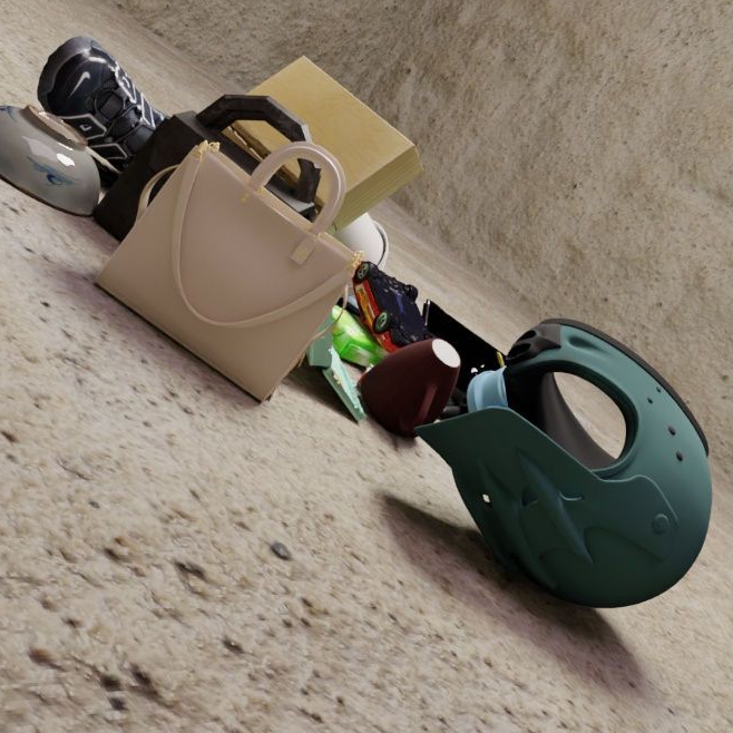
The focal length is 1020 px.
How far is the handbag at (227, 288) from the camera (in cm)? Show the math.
Edge pixels: (319, 145), (178, 342)
Actual size ~ 20.4 cm
Size in the image = sqrt((319 - 178)**2 + (342 - 145)**2) = 242 px
Depth = focal length * actual size / size in the image = 1020 * 20.4 / 242 = 86.0 cm
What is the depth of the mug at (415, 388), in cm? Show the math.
Edge pixels: (371, 418), (456, 350)
Actual size ~ 11.0 cm
Size in the image = sqrt((456 - 371)**2 + (418 - 350)**2) = 109 px
Depth = focal length * actual size / size in the image = 1020 * 11.0 / 109 = 102.9 cm
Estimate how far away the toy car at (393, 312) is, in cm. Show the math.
Edge pixels: (364, 261), (396, 350)
Actual size ~ 11.5 cm
Size in the image = sqrt((396 - 364)**2 + (350 - 261)**2) = 95 px
Depth = focal length * actual size / size in the image = 1020 * 11.5 / 95 = 123.5 cm
